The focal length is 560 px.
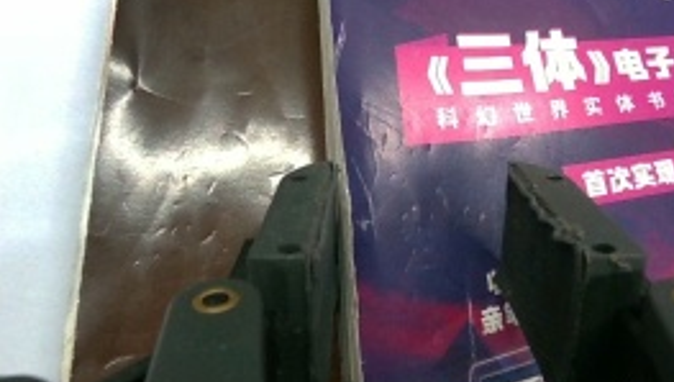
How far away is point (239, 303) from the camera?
0.216ft

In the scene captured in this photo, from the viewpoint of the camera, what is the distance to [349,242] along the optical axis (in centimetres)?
9.6

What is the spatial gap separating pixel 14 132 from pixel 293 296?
7.5 cm

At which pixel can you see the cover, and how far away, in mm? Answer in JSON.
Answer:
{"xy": [629, 93], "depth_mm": 127}

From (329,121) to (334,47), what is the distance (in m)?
0.015

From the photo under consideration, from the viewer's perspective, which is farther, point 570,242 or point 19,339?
point 19,339

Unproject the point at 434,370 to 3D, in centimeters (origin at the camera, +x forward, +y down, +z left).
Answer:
(9.5, 3.1, -1.7)

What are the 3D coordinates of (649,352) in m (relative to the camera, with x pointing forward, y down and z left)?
(0.061, 0.018, -0.036)

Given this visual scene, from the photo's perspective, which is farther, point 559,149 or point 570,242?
point 559,149

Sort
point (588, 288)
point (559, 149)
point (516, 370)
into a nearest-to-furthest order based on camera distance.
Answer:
point (588, 288), point (516, 370), point (559, 149)

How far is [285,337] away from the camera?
0.234ft

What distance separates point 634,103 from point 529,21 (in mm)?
32

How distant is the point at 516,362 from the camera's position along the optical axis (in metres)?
0.094

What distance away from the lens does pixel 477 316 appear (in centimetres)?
9.6

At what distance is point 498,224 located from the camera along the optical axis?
102 mm

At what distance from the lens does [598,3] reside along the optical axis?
13.6 centimetres

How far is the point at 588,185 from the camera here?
11.2 centimetres

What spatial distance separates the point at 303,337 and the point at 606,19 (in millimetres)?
114
